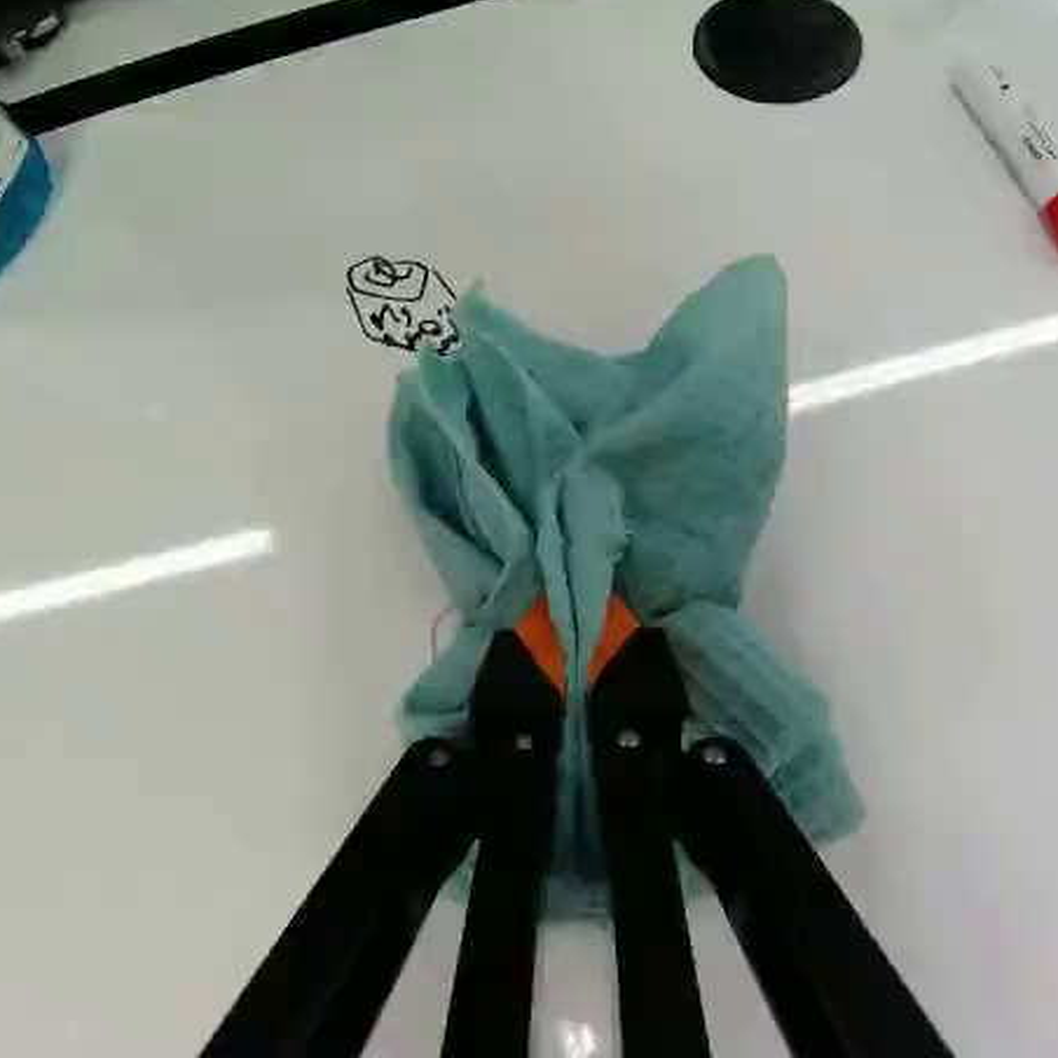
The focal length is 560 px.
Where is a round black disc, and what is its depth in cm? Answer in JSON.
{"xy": [778, 45], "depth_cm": 29.6}
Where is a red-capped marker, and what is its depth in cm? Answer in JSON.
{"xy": [1035, 162], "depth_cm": 25.1}
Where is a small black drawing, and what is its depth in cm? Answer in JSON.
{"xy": [403, 300], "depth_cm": 26.9}
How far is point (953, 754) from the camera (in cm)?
19.9
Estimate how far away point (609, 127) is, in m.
0.290
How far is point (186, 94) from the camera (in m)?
0.318
